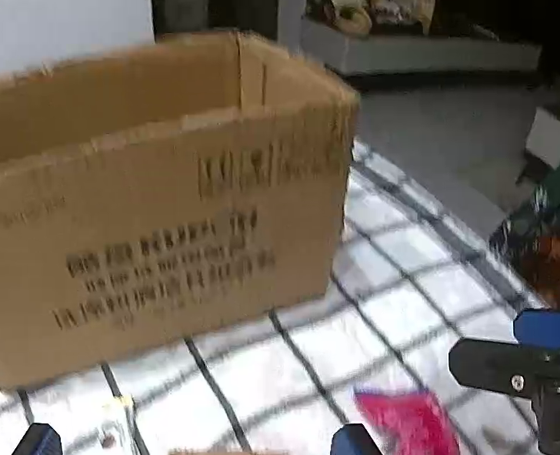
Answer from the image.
Q1. how far away is the surface at column 329, row 8 from the camera in this shot
Give it in inches.
A1. 86.5 in

Q2. distance from camera to the surface at column 163, row 369 in inches?
A2. 11.1 in

Q3. If you stretched a string from the surface at column 470, row 118 straight to the surface at column 446, row 125, how long would it be in inches?
A3. 9.7 in

